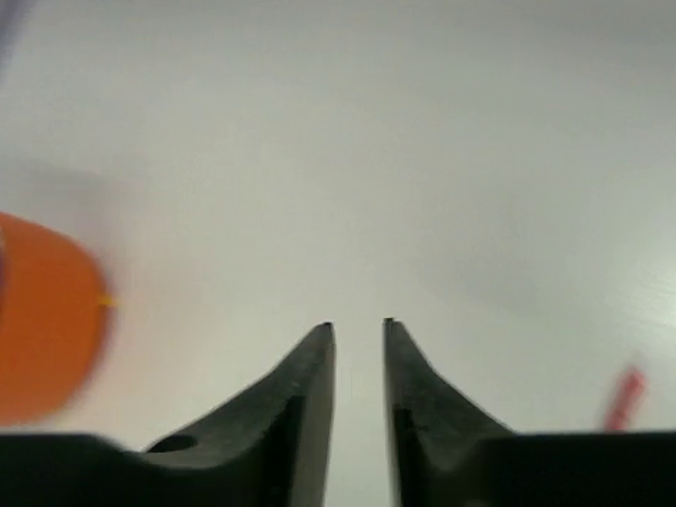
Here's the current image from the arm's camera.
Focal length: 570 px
| lens-to-spot at pixel (216, 431) distance | 0.080 m. |
| the spot at pixel (474, 184) distance from viewpoint | 0.332 m. |
| camera depth of the spot at pixel (80, 89) | 0.526 m. |
| camera distance difference the spot at pixel (272, 112) vs the spot at pixel (504, 393) | 0.121 m. |
| the spot at pixel (474, 413) distance from viewpoint | 0.085 m. |
| range to the spot at pixel (471, 258) | 0.322 m. |
| spatial distance the spot at pixel (471, 258) to the spot at pixel (504, 393) | 0.077 m. |
| distance between the spot at pixel (474, 413) and the spot at pixel (80, 89) | 0.536 m. |
